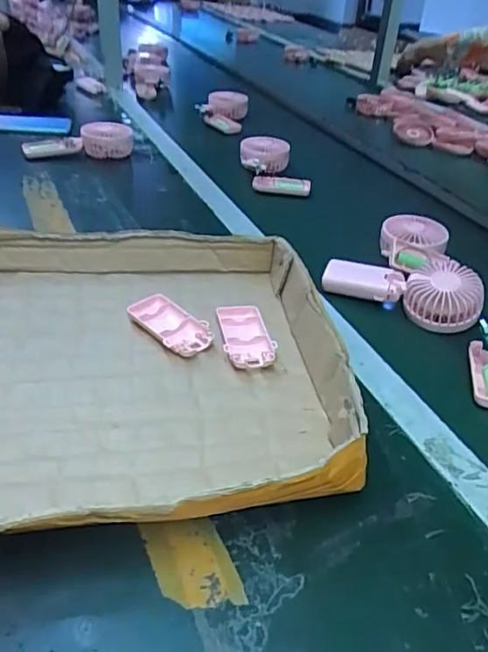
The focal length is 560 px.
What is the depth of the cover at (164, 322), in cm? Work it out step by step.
Edge pixels: (134, 302), (207, 348)
Real span ≈ 8.7 cm
Apparent span = sqrt((207 - 134)^2 + (348 - 302)^2) = 86 px
Distance = focal length * real span / apparent span = 560 * 8.7 / 86 = 56.7 cm
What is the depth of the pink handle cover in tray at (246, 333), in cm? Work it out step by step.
Edge pixels: (246, 305), (246, 369)
Real span ≈ 6.4 cm
Apparent span = 369 - 305 = 64 px
Distance = focal length * real span / apparent span = 560 * 6.4 / 64 = 56.0 cm
